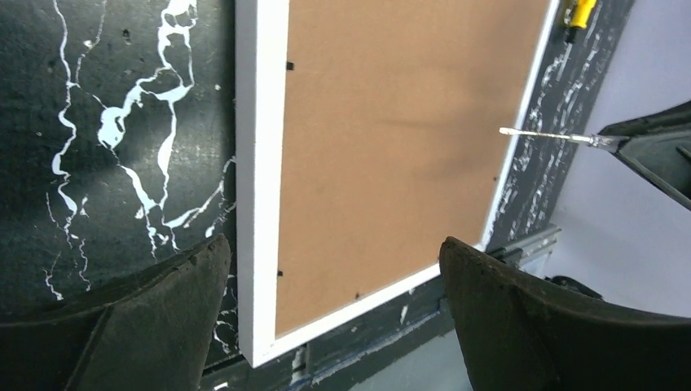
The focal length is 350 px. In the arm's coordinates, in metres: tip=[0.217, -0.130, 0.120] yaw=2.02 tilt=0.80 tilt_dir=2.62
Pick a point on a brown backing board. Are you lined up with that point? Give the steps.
Brown backing board: at (391, 147)
Spot straight below the gripper: (226, 170)
Offset right in the picture ≈ 0.128 m
Offset up in the picture ≈ -0.006 m (measured in the arm's xy plane; from this camera angle, the point appears above the landing spot)
Picture right, in the arm's axes = (cos(yaw), sin(yaw)) = (cos(2.02), sin(2.02)) = (-0.434, 0.901)
Picture up, in the arm's axes = (-sin(yaw), cos(yaw)) = (-0.901, -0.434)
Move = offset right * picture right + offset up * picture up = 0.128 * (-0.434, 0.901) + (-0.006) * (-0.901, -0.434) = (-0.050, 0.118) m
Goal = tip + move = (0.217, -0.130) + (-0.050, 0.118) = (0.167, -0.012) m
Distance to move = sqrt((-0.050)^2 + 0.118^2) = 0.128 m
Lined up (within 0.02 m)? 0.128 >= 0.02, so no
